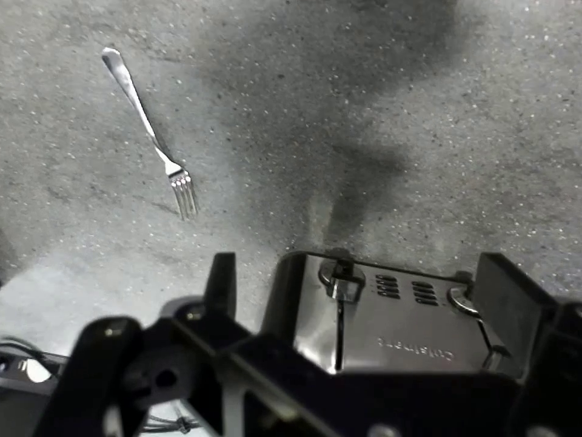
For the point at [479, 91] versus the point at [301, 382], the deeper object is the point at [479, 91].
Comparing how far the point at [461, 18] and the point at [236, 186] are from the camera, the farther is the point at [236, 186].
From the point at [479, 91] to the point at [26, 287] it is 614 millimeters.
The distance of the point at [236, 186] from the point at [468, 118] is about 249 millimeters.
The Euclidean distance from the point at [301, 382] to the point at [114, 25] measures 432 millimeters.
In the depth comparison of the point at [26, 287] and the point at [468, 118], the closer one is the point at [468, 118].
